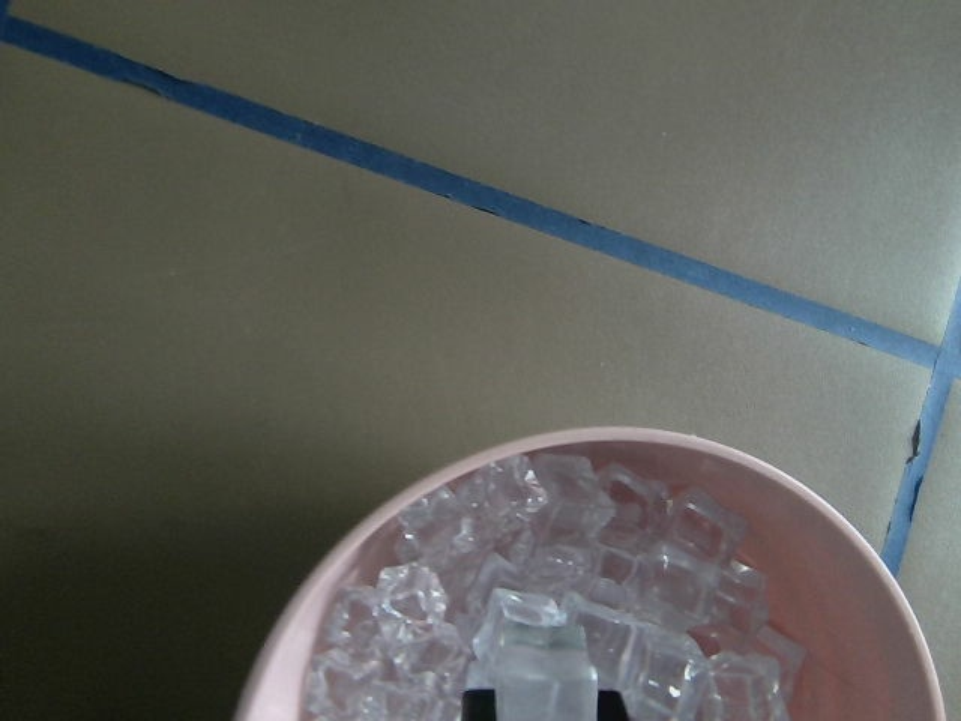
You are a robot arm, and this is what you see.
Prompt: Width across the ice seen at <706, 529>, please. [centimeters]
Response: 2.6

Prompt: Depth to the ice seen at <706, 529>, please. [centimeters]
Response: 23.7

